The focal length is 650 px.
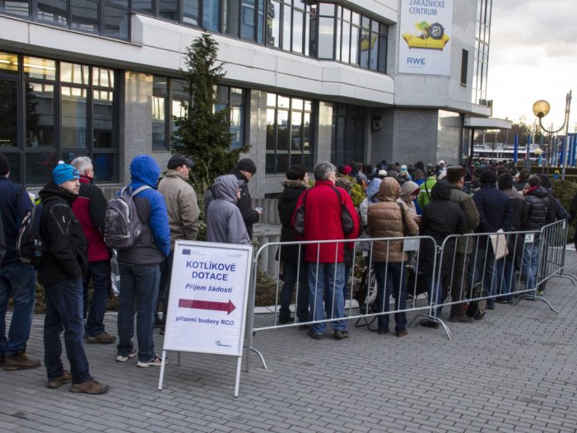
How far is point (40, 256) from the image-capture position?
5.26 metres

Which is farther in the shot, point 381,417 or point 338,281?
point 338,281

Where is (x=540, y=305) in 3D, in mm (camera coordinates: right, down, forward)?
(3978, 1411, 10328)

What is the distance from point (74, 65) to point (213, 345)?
13238 mm

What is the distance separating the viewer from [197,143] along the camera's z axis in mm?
12711

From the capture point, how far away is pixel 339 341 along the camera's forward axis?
7.69m

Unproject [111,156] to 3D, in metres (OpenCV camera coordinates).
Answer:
(-5.00, -1.69, 18.47)

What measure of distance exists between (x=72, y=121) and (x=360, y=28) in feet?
51.9

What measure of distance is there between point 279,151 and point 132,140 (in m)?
8.54

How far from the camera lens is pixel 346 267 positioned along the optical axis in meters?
7.80

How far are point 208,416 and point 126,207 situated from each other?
2.00 metres

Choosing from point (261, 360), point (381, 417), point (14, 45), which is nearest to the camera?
point (381, 417)

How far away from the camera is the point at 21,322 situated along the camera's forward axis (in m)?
5.98

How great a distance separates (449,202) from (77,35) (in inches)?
429

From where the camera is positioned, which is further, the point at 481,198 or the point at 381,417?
the point at 481,198

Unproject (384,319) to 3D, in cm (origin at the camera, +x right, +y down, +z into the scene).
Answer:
(119, 127, 807)

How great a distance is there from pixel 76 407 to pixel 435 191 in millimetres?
5129

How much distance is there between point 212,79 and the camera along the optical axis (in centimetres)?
1293

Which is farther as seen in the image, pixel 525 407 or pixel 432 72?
pixel 432 72

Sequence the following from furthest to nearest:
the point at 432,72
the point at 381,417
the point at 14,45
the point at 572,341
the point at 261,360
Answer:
1. the point at 432,72
2. the point at 14,45
3. the point at 572,341
4. the point at 261,360
5. the point at 381,417

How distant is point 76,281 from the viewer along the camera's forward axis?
539 centimetres

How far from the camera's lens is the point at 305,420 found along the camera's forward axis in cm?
525

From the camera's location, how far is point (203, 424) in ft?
16.6
